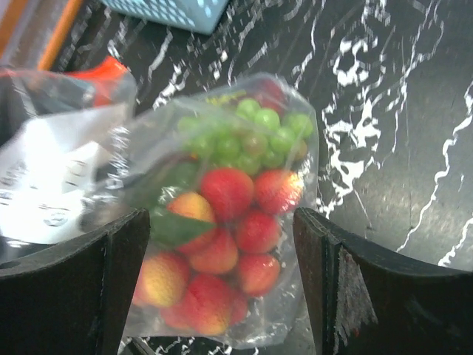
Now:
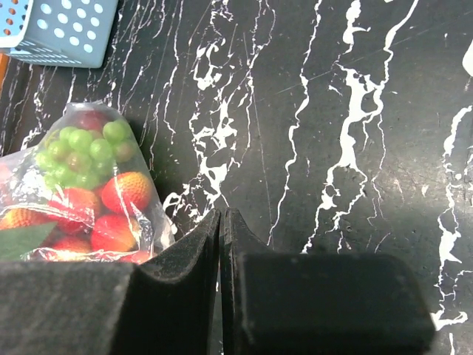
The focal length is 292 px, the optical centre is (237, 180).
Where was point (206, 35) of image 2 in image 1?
[354, 32]
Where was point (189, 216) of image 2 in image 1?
[310, 204]
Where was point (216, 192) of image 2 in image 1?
[348, 187]
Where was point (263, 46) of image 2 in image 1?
[424, 58]
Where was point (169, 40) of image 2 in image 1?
[305, 26]
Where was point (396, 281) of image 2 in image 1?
on the gripper
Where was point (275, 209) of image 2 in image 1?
[416, 215]
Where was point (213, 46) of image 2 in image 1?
[362, 43]
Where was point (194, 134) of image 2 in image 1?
[327, 126]
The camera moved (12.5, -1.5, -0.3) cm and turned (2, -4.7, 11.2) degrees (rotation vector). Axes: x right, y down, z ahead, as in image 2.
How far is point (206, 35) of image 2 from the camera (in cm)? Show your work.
Same point in image 1: (354, 32)
Lens distortion: small
Corrected for the turn = (354, 32) rotated by (-2, 4.7, -11.2) degrees = (349, 18)
Disparity in x = 349 - 206 = 143 px
Pixels from centre = 349 - 237 = 112 px
Depth = (focal length * move right - pixels from centre * move ahead) / disparity = (292 * 12.5 - 112 * (-0.3)) / 143 = (3650 - (-33.6)) / 143 = 3683.6 / 143 = 25.8 cm
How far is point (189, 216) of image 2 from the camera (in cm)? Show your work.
Same point in image 1: (310, 204)
Lens distortion: small
Corrected for the turn = (310, 204) rotated by (-2, 4.7, -11.2) degrees = (341, 198)
Disparity in x = 341 - 189 = 152 px
Pixels from centre = 341 - 237 = 104 px
Depth = (focal length * move right - pixels from centre * move ahead) / disparity = (292 * 12.5 - 104 * (-0.3)) / 152 = (3650 - (-31.2)) / 152 = 3681.2 / 152 = 24.2 cm
